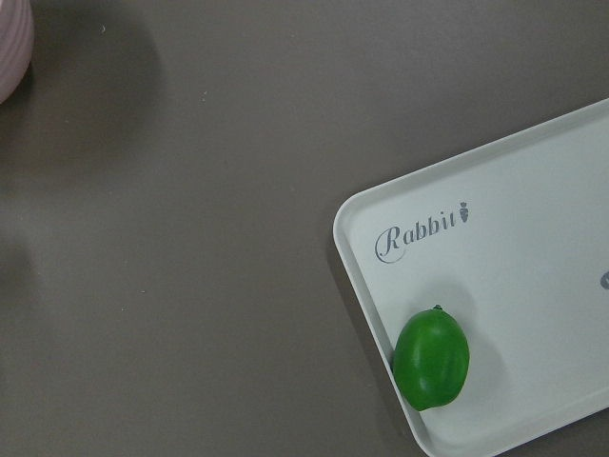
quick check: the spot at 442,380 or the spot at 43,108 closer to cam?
spot at 442,380
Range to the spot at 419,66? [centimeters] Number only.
39.7
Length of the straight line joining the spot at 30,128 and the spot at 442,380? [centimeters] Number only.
39.5
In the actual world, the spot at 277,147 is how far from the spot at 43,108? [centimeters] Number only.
21.1
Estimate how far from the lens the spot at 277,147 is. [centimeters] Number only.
38.1
